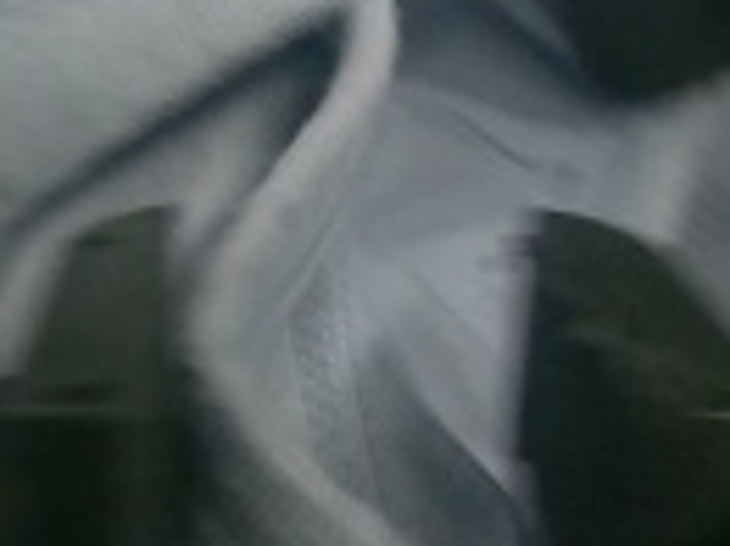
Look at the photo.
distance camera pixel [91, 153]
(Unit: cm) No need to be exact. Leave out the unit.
12
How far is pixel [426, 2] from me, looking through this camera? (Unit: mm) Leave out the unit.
154
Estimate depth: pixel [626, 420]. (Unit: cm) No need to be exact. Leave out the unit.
8
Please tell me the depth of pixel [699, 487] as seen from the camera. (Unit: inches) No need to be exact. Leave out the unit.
3
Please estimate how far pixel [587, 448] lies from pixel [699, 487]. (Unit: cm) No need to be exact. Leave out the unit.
1
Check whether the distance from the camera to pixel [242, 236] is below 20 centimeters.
yes
